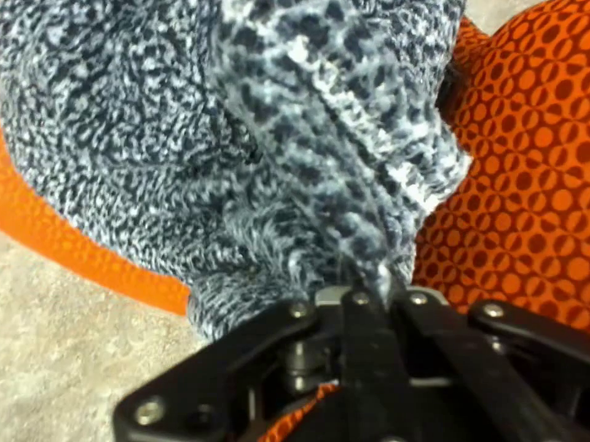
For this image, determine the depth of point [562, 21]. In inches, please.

11.5

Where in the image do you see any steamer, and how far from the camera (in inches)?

no steamer in this image

